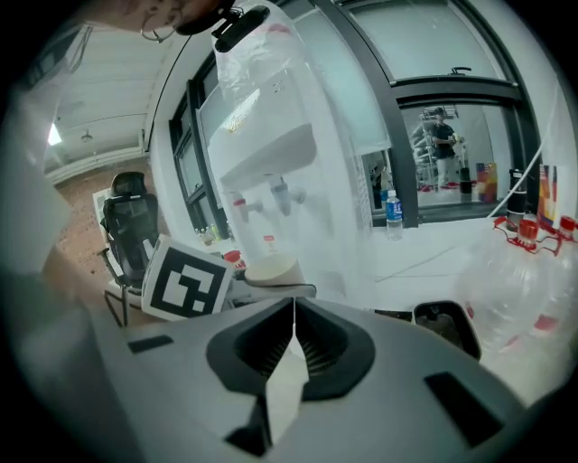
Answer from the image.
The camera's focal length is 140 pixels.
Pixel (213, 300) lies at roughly 110 mm from the camera.
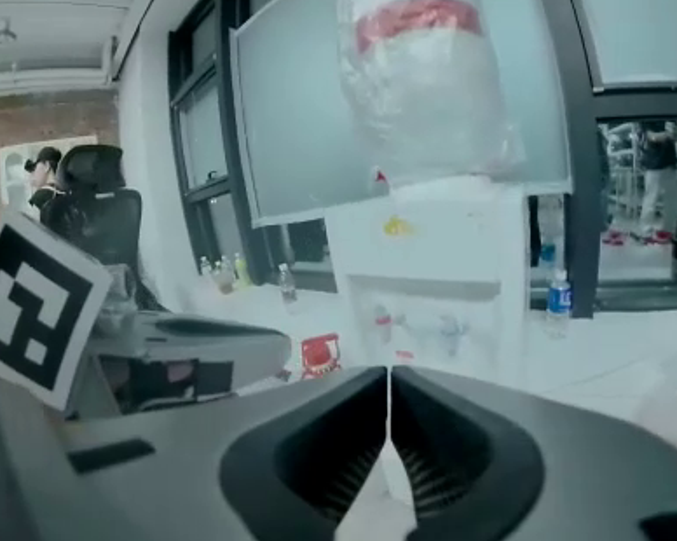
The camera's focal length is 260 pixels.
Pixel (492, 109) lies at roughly 293 mm from the camera.
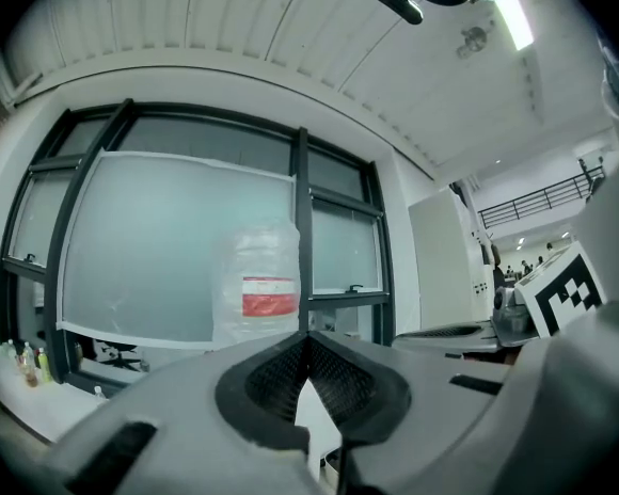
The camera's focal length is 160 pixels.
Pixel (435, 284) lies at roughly 1047 mm from the camera.
